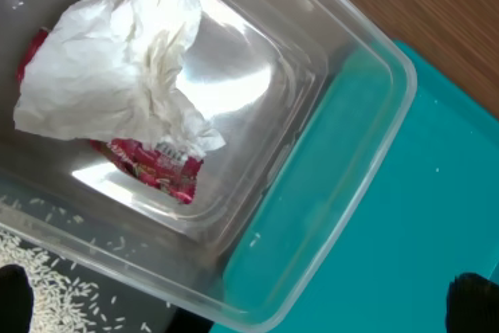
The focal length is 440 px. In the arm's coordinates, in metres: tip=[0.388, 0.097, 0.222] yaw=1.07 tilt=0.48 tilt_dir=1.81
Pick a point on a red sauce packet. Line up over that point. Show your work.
Red sauce packet: pixel (157, 167)
Spot straight below the gripper: (134, 151)
Gap right in the picture ≈ 0.014 m
Gap up in the picture ≈ -0.012 m
Picture right, in the arm's axes = (cos(yaw), sin(yaw)) = (cos(1.07), sin(1.07)) = (0.480, 0.877)
Picture up, in the arm's axes = (-sin(yaw), cos(yaw)) = (-0.877, 0.480)
Move = gap right × picture right + gap up × picture up = 0.014 × (0.480, 0.877) + (-0.012) × (-0.877, 0.480) = (0.017, 0.007) m
Goal = tip + move = (0.388, 0.097) + (0.017, 0.007) = (0.405, 0.104) m
Length of the move = √(0.017² + 0.007²) = 0.018 m
Lined up to begin with (within 0.02 m)? 0.018 < 0.02, so yes
